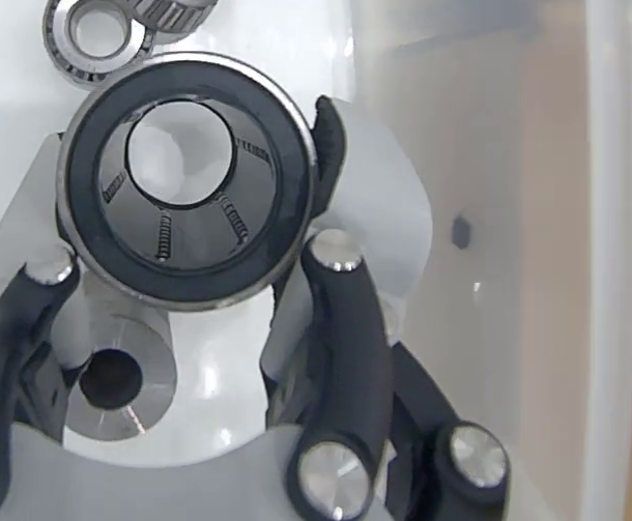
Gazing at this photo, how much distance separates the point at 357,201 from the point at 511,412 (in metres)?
0.085

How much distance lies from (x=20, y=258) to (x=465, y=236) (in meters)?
0.120

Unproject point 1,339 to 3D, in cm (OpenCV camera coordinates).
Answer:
(-4.7, 1.3, 7.1)

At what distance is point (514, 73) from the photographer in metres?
0.126

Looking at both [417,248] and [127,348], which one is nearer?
[417,248]

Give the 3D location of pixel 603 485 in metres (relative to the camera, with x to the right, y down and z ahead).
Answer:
(0.061, 0.047, 0.135)

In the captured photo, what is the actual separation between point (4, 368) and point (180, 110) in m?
0.122

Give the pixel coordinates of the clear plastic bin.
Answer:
(572, 46)

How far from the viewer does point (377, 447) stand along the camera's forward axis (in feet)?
0.240

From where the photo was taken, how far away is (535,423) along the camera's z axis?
0.482ft

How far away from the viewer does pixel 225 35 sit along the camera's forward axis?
0.543 feet

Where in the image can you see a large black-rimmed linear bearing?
[189,189]

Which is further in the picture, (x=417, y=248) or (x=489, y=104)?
(x=489, y=104)

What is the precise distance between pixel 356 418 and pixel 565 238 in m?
0.074

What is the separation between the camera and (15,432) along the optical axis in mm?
62

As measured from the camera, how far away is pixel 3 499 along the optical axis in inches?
2.23

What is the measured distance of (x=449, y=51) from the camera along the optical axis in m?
0.147

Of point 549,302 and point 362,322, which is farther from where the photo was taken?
point 549,302

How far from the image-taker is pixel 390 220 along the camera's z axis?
100 mm
